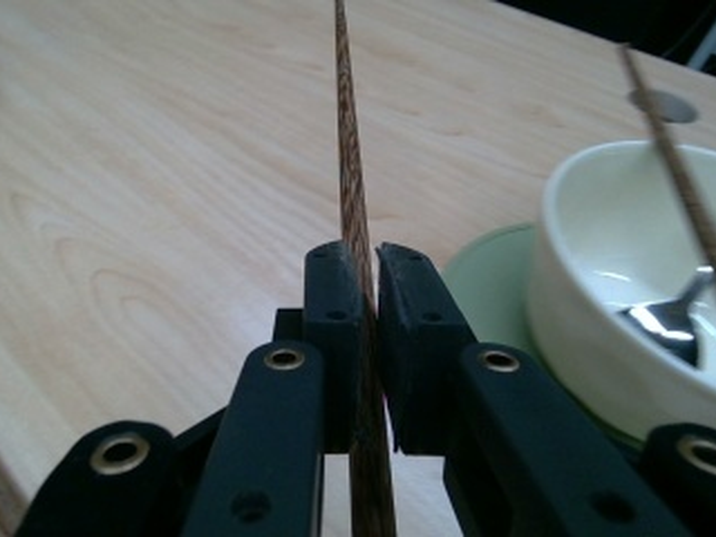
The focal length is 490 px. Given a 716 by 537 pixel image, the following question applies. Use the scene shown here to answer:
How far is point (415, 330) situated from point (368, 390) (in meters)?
0.021

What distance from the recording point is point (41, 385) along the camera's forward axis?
174 millimetres

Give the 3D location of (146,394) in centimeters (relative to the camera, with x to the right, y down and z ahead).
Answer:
(-8.0, 4.8, 17.8)

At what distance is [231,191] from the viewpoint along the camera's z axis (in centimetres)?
25.9

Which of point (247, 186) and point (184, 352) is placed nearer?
point (184, 352)

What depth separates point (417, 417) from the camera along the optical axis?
0.081 meters

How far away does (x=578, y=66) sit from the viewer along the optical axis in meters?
0.409

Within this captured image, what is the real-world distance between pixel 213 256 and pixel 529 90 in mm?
274

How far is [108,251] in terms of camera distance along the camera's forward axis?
221 millimetres

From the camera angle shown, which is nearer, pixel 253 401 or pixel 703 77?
pixel 253 401

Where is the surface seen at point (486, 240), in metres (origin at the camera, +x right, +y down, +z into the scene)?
(0.064, -0.014, 0.249)

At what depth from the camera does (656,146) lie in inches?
7.93

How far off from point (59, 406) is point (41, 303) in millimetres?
52

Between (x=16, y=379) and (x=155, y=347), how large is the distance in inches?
2.02

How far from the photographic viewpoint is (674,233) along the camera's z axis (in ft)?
0.701

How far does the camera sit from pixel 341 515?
15.8cm

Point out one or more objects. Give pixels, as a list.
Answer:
- chopstick [350, 157]

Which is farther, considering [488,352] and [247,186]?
[247,186]
